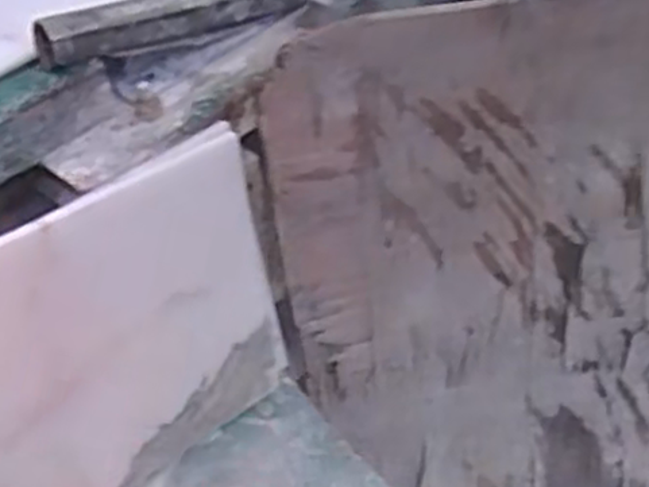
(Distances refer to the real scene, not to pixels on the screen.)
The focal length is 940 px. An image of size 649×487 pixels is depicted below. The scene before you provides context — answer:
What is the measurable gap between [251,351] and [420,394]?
0.266 meters

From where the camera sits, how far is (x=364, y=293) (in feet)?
3.358

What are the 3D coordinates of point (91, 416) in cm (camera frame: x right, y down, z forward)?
(-20.8, 15.4, 85.6)

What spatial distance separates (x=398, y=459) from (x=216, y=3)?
63.0 centimetres

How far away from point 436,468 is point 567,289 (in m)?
0.318

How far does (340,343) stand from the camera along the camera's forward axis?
1066 mm

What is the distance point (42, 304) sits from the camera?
0.782m

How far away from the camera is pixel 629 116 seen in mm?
907

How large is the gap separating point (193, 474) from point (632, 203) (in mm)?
533

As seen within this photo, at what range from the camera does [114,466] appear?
2.914 feet

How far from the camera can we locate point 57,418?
2.731ft

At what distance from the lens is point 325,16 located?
89.8 centimetres

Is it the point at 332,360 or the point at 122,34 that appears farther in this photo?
the point at 332,360

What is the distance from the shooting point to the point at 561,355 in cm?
110.5

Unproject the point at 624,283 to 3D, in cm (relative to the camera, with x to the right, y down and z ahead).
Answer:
(34.0, 4.6, 104.8)

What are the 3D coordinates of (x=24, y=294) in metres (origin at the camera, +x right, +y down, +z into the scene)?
(-0.239, 0.041, 0.767)

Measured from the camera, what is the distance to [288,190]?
944 millimetres

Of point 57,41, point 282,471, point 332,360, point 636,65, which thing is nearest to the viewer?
point 57,41

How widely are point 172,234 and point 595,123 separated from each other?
16.61 inches

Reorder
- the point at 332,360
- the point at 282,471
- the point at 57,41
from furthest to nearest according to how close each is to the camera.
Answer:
the point at 332,360 > the point at 282,471 > the point at 57,41

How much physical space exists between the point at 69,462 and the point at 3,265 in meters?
0.210

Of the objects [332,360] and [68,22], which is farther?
[332,360]
